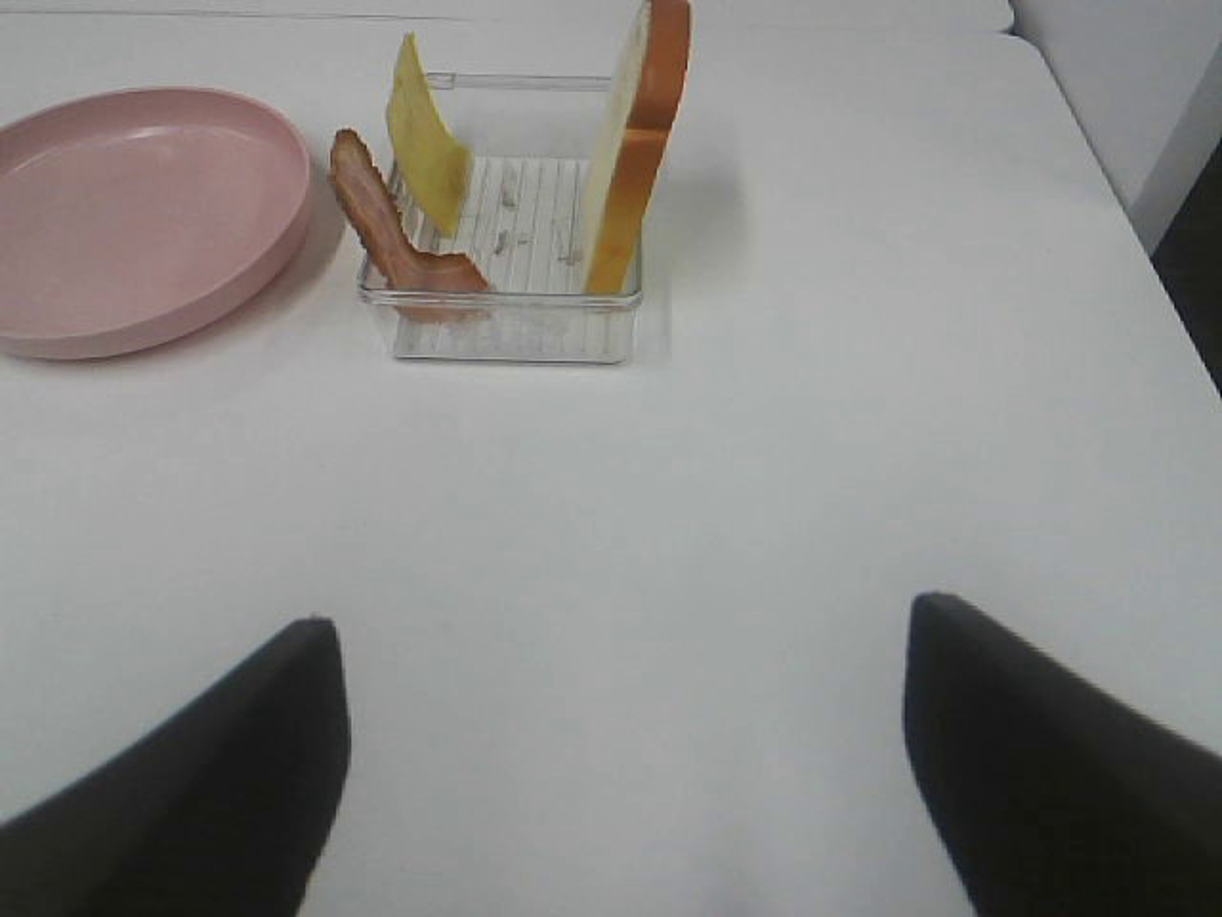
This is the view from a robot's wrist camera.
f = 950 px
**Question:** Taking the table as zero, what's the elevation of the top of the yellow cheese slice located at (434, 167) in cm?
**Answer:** Approx. 6.9cm

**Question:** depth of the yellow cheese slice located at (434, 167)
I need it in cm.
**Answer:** Approx. 53.3cm

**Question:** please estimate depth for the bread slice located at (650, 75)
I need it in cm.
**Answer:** Approx. 40.9cm

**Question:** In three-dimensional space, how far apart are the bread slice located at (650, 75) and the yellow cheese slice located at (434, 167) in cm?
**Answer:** Approx. 16.9cm

